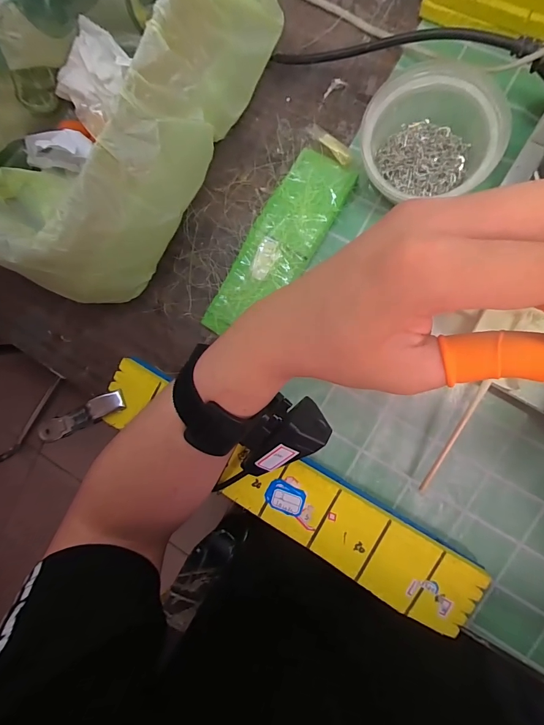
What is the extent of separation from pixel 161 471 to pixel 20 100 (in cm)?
31.8

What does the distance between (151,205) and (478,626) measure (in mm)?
433

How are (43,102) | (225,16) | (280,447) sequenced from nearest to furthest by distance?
(280,447) → (225,16) → (43,102)

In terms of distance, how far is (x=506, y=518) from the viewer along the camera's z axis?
29.3 cm

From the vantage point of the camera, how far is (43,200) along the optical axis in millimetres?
328

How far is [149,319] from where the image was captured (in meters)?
0.34

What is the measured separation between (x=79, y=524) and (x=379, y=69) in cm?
45.0

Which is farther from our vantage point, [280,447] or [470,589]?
[470,589]

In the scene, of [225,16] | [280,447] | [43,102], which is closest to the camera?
[280,447]

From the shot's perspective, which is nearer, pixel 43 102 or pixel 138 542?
pixel 138 542

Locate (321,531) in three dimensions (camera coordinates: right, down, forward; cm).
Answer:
(4.1, 13.8, 29.6)

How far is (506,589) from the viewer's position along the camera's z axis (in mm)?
293

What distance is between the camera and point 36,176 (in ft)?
1.02

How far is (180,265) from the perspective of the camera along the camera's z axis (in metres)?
0.34

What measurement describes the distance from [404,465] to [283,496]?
4.15 inches

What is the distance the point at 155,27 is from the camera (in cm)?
24.0

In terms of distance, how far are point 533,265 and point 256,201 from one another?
267 mm

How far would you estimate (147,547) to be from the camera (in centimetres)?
27.1

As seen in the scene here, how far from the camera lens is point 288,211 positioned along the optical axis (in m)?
0.32

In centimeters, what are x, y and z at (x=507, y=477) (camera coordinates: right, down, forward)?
(19.1, 9.3, 29.3)

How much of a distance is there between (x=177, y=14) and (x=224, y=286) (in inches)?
7.35

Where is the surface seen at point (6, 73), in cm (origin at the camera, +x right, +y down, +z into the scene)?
(-20.2, -22.1, 27.6)

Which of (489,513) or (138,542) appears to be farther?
(489,513)
